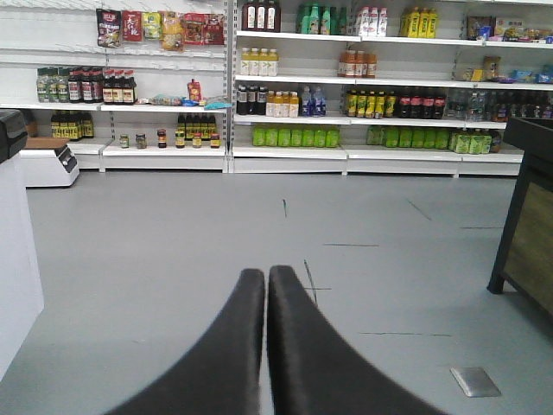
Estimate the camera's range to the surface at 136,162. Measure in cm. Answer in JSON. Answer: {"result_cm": 309.3}
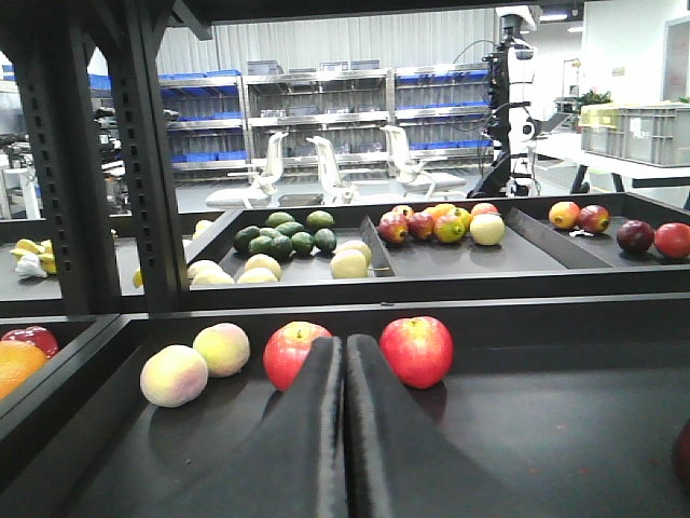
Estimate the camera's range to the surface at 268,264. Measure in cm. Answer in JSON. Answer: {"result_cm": 106.6}
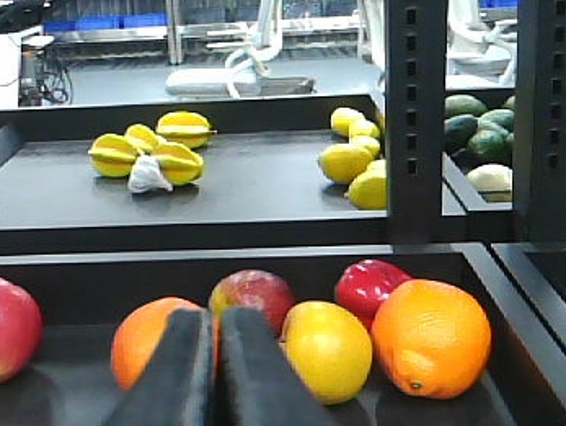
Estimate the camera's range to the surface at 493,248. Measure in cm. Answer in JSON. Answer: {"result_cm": 82.0}
